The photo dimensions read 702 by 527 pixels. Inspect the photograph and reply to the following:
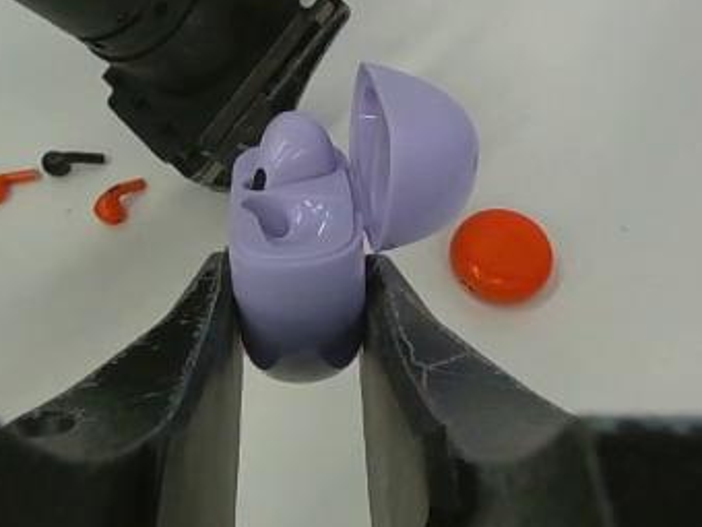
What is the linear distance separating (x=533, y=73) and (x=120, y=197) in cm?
25.2

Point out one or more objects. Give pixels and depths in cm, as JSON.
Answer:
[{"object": "lavender charging case", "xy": [300, 234], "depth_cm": 11.9}]

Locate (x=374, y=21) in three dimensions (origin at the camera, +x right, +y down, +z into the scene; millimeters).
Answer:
(15, -153, 498)

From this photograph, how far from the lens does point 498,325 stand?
1.273 feet

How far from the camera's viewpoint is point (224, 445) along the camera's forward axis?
0.352ft

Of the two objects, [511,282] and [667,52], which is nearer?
[511,282]

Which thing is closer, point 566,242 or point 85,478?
point 85,478

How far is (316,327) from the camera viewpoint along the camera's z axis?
119 millimetres

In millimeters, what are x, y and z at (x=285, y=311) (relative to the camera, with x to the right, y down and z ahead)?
(-9, 7, 116)

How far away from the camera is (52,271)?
1.285 ft

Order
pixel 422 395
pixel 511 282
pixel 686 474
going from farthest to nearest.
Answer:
1. pixel 511 282
2. pixel 422 395
3. pixel 686 474

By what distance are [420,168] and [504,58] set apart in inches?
15.56

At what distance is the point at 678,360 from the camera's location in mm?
383

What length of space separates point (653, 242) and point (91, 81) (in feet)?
1.061

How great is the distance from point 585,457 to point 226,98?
29.1 cm

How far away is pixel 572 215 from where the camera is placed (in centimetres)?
42.4

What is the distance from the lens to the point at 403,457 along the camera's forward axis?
8.3cm

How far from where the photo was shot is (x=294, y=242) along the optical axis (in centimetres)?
11.8
